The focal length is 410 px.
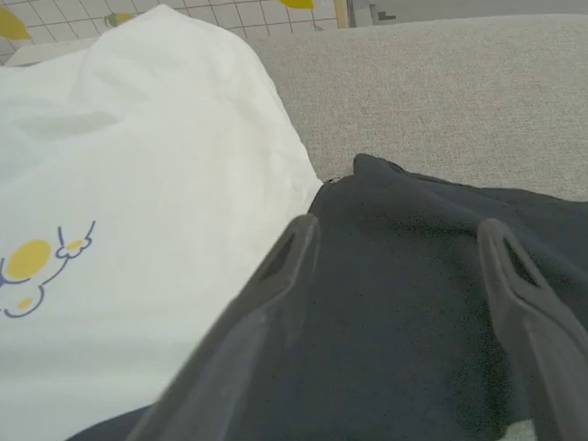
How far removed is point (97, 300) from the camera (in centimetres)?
21.9

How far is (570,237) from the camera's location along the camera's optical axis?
0.579ft

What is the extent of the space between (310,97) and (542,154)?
6.35 inches

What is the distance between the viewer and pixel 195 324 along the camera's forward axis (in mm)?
203

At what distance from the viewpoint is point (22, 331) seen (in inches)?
8.40

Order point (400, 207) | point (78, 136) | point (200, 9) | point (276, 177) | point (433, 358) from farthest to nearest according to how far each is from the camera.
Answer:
point (200, 9)
point (78, 136)
point (276, 177)
point (400, 207)
point (433, 358)

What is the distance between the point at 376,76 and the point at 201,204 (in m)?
0.16

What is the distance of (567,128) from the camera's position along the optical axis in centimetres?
22.1

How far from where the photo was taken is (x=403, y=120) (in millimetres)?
255

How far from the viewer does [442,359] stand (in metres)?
0.16

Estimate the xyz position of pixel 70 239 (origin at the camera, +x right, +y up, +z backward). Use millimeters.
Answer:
(-115, -10, -242)

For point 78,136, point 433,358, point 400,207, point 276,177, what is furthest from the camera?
point 78,136

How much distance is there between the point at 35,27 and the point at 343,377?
102.8 centimetres

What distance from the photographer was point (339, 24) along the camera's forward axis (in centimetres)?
82.8

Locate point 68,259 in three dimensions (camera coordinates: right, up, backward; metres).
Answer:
(-0.112, -0.019, -0.235)

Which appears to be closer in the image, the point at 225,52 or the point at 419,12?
the point at 225,52

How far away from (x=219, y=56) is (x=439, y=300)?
0.23 meters

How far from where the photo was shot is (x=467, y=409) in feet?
0.51

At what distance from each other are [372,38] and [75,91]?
0.22 m

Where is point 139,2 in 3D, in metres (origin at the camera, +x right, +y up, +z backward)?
(-0.300, 0.429, -0.842)

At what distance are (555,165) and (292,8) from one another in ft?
2.44

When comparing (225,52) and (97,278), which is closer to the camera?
(97,278)

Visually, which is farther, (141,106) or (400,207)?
(141,106)
